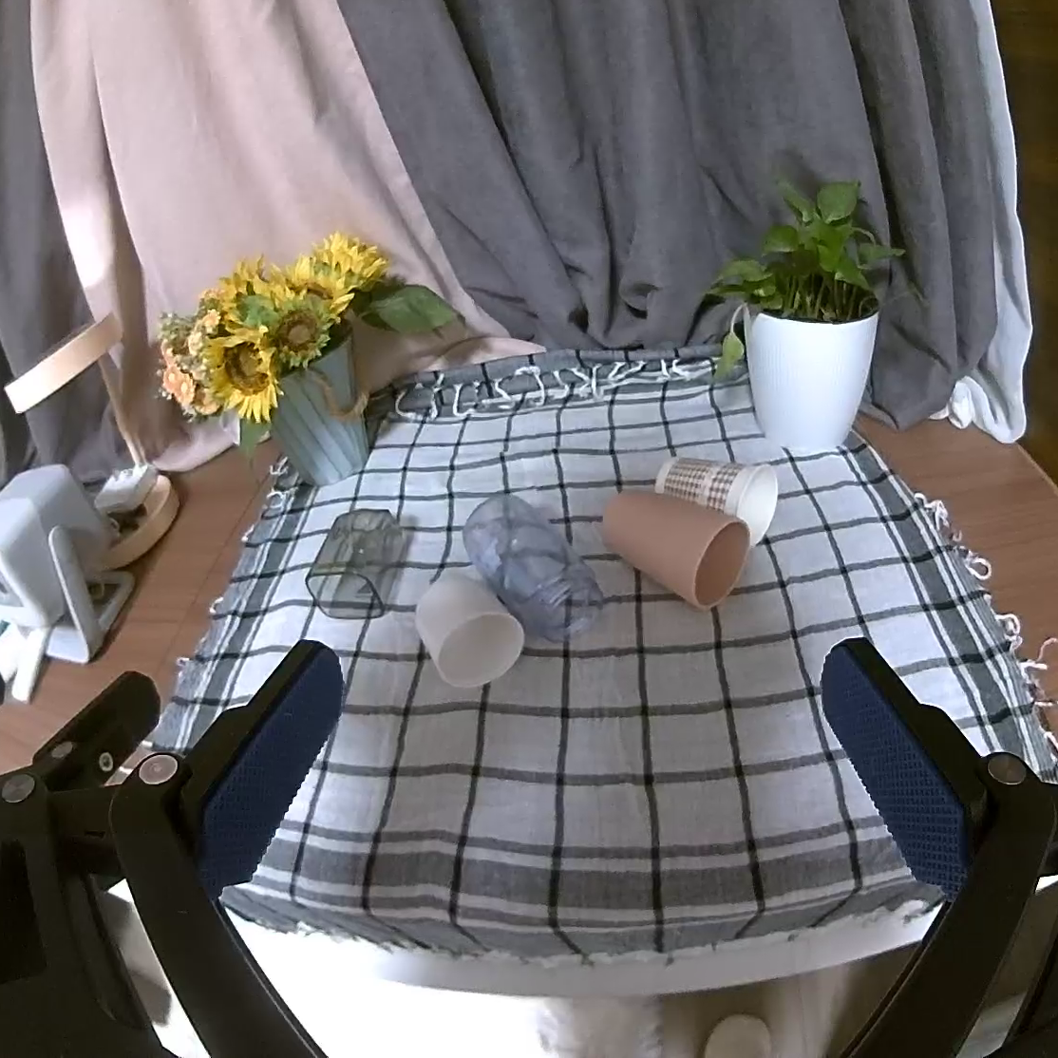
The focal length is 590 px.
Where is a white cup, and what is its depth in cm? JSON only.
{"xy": [469, 617], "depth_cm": 38.6}
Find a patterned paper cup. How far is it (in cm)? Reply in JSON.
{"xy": [718, 484], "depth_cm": 47.4}
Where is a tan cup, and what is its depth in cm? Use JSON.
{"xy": [678, 548], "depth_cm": 42.8}
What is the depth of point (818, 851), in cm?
27.4
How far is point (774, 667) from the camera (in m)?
0.39
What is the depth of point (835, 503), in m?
0.52
